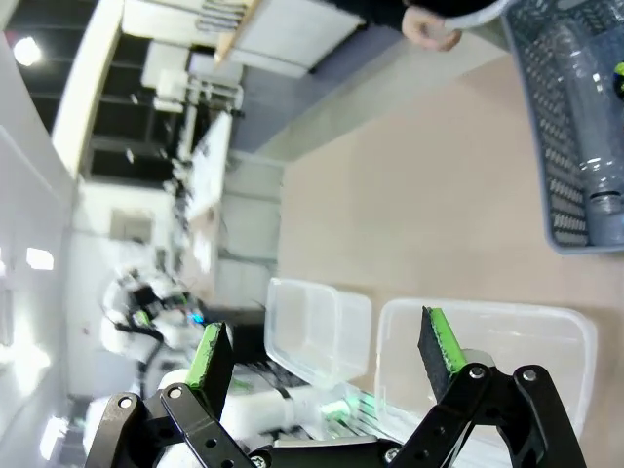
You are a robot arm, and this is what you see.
Identify whichever of point 112,247 and point 346,381 lies farther from the camera.

point 112,247

Which is closest to the camera between point 67,121 and point 418,372?

point 418,372

How much distance lies between point 414,292 and point 346,381, point to point?

29 centimetres

Which is further into the scene, point 354,43 or point 414,292?

point 354,43

Is it more than 50 centimetres from the camera to point 374,299?

yes

